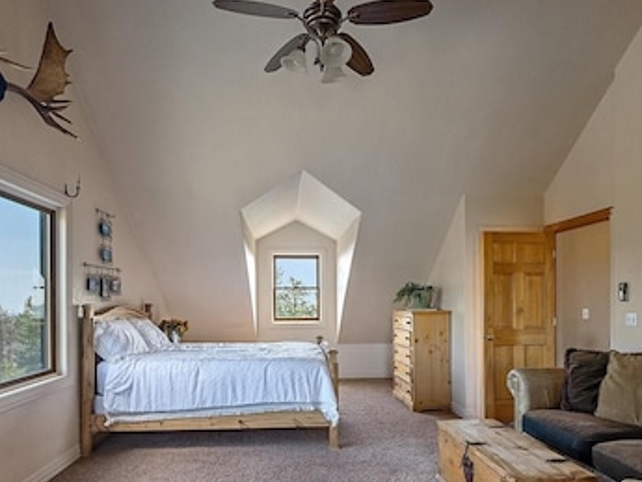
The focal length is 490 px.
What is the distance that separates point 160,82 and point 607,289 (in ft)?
16.3

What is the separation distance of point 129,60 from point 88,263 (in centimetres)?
163

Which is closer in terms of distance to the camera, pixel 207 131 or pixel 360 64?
pixel 360 64

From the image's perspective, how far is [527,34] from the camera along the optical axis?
3.91 m

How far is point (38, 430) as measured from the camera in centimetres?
310

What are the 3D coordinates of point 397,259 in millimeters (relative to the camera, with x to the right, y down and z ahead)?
(934, 255, 5952)

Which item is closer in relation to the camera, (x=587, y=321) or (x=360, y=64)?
(x=360, y=64)

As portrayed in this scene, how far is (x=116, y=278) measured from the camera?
15.2 ft

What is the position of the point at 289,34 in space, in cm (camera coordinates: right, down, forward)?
(-24, -153, 388)

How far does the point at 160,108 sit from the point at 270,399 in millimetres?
2607

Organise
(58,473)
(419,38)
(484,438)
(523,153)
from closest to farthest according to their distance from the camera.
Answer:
(484,438)
(58,473)
(419,38)
(523,153)

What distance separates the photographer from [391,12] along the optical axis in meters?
2.65

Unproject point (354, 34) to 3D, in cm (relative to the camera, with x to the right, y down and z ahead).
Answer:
(26, -154, 389)

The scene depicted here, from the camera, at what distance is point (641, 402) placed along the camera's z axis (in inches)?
113

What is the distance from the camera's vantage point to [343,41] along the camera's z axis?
2.66 metres

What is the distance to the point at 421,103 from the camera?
436cm

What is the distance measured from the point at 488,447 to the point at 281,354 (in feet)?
7.24

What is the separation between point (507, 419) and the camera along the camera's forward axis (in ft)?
15.5

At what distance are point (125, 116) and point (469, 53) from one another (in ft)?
9.43

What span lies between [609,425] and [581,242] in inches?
133

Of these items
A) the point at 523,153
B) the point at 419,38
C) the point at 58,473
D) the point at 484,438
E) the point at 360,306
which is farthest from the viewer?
the point at 360,306

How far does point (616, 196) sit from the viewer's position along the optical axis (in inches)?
156
